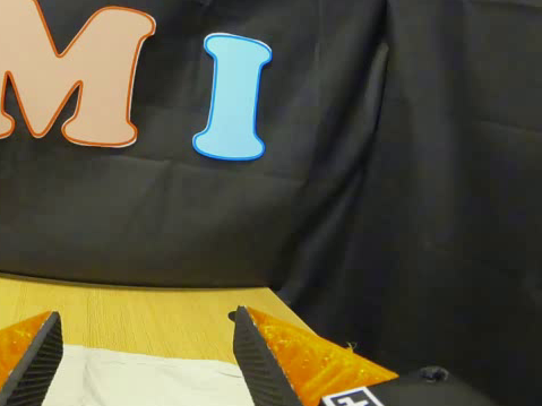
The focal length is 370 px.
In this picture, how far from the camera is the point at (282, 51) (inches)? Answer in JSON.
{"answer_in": 30.1}
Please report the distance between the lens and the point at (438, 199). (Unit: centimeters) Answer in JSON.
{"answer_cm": 85.9}
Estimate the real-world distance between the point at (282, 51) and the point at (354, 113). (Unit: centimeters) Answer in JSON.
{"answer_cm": 28.1}
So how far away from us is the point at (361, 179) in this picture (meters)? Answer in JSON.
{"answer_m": 0.996}
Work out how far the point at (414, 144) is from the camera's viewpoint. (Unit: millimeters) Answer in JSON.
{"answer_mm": 900}
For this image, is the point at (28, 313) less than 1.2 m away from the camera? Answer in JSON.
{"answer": true}
